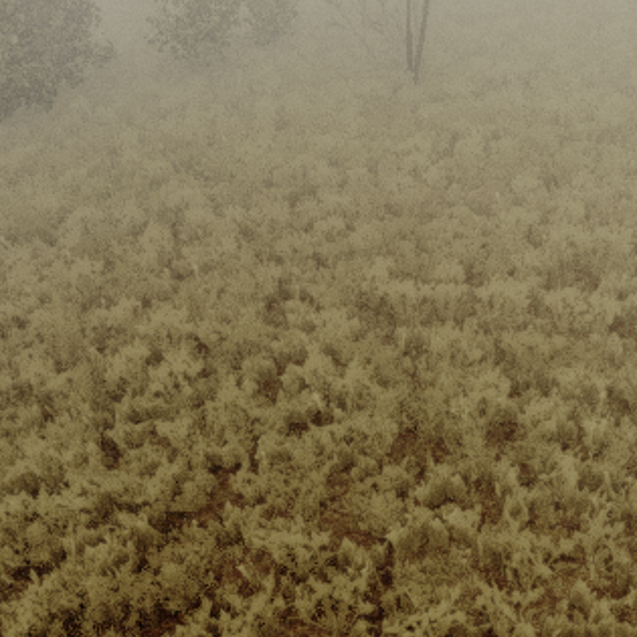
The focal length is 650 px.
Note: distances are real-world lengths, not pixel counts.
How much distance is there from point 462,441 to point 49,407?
5.10m

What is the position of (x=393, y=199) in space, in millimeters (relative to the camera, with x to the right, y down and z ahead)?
(1171, -1810, 10429)

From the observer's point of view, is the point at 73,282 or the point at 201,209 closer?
the point at 73,282

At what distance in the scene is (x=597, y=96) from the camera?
1312cm

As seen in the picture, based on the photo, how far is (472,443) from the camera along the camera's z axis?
5.82 metres

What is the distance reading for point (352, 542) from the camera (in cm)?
560

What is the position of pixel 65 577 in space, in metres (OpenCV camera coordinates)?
(-2.17, 2.23, 5.32)

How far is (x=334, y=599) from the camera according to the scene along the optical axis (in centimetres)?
513

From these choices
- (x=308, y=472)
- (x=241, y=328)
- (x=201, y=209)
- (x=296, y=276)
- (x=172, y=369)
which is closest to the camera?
(x=308, y=472)

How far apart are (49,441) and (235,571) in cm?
253

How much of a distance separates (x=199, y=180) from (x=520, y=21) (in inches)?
444

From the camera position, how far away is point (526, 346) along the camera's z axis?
722cm

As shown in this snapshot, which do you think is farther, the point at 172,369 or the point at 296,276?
the point at 296,276

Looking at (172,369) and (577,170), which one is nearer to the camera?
(172,369)

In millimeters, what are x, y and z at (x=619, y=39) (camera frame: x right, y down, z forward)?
(7211, -6563, 16392)

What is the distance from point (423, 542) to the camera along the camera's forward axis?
552 centimetres

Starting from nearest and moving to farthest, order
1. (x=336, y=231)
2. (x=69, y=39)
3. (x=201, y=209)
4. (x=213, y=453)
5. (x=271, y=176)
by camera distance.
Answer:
(x=213, y=453), (x=336, y=231), (x=201, y=209), (x=271, y=176), (x=69, y=39)

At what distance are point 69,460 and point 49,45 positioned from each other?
16135 millimetres

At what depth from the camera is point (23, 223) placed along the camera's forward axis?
11565mm

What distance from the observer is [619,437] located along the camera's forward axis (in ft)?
19.7

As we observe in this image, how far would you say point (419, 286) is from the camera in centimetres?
787

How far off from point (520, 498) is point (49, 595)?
4151 millimetres

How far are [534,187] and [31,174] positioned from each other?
34.2 feet
